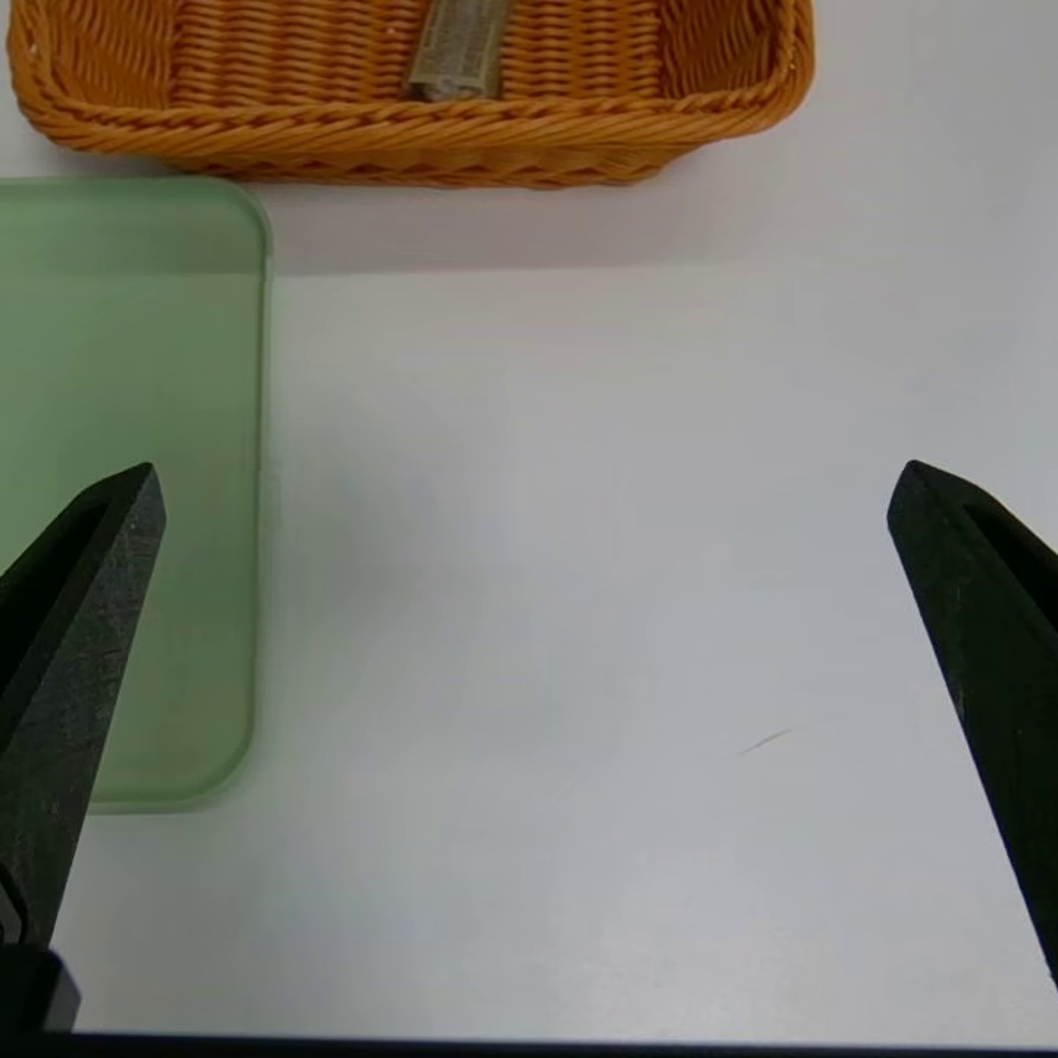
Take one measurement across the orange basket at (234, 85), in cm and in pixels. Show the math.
True size ≈ 28.6 cm
Opposite edges: (16, 93), (804, 93)
Size in the image = 804 − 16 = 788 px
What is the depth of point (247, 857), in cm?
36.8
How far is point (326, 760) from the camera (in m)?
0.38
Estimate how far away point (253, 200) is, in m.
0.42
